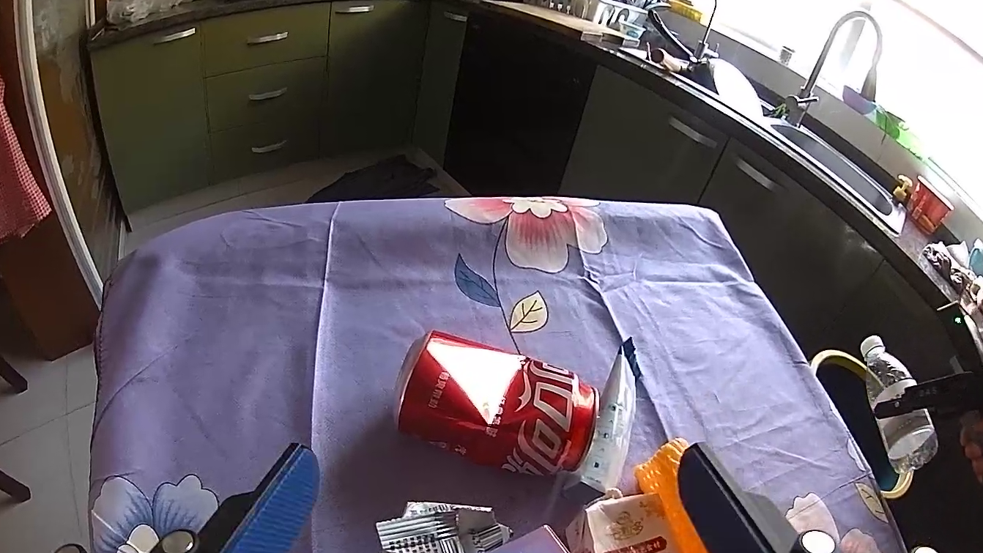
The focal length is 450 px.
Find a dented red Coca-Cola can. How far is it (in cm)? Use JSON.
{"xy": [502, 409], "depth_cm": 23.6}
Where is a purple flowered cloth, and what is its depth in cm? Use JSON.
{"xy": [250, 333], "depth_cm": 29.3}
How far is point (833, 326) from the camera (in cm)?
72.8
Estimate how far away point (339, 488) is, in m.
0.240
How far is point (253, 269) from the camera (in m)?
0.321
